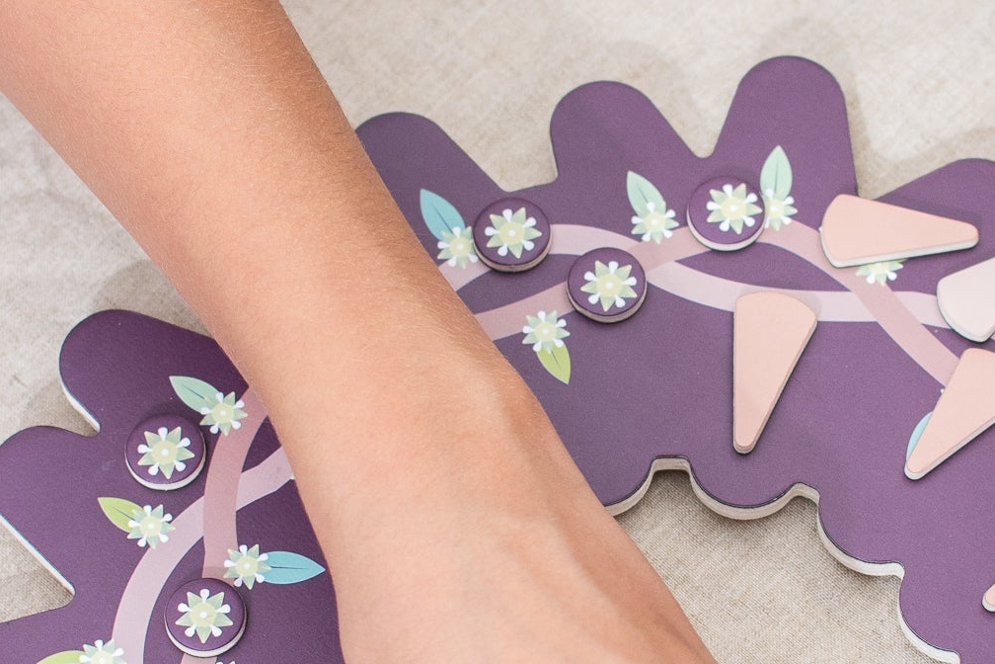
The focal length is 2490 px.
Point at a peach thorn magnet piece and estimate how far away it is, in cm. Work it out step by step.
Position in the image: (766, 356)
Edges: (742, 451), (782, 291)
Size in the image = sqrt((782 - 742)**2 + (451 - 291)**2) = 165 px
Real size ~ 3.4 cm
Depth = focal length * real size / size in the image = 2490 * 3.4 / 165 = 51.3 cm
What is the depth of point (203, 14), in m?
0.477
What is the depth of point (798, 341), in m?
0.512
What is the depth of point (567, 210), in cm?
52.5
